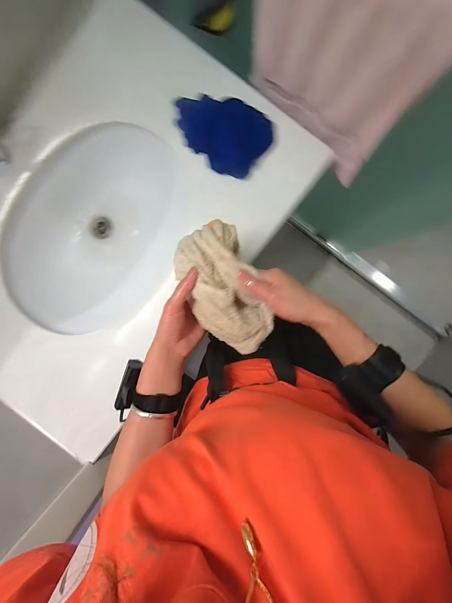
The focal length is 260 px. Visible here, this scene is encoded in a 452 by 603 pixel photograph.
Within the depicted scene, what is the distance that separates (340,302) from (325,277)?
160 millimetres

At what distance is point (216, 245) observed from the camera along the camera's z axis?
0.335 m

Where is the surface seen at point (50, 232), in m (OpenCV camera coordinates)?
(-0.424, -0.166, 0.637)

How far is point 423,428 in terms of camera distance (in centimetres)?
28.7

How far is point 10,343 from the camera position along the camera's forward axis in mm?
586

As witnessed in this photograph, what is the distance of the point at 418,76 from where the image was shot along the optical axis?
0.343 metres

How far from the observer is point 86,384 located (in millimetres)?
618

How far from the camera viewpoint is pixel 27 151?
564mm

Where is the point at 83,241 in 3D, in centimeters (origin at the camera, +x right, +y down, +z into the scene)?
(-37.1, -15.7, 69.0)

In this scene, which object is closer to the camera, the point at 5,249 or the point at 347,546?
the point at 347,546

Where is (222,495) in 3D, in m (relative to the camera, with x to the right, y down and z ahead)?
(-0.002, 0.120, 0.163)

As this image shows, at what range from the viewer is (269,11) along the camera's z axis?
413mm

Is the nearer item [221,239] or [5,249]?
[221,239]

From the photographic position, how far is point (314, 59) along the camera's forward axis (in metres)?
0.428

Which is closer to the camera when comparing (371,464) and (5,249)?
(371,464)

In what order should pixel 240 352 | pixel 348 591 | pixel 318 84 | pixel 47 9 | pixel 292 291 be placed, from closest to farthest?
pixel 348 591, pixel 292 291, pixel 240 352, pixel 318 84, pixel 47 9

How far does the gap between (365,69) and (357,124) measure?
0.335 ft

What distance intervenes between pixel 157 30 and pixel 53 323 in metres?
0.662

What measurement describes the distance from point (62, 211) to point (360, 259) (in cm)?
139.7

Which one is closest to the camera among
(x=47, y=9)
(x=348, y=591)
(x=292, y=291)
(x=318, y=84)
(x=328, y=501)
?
(x=348, y=591)

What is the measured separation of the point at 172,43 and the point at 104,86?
0.568 feet

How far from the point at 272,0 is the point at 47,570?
71.0 centimetres

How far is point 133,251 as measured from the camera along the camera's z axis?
728mm
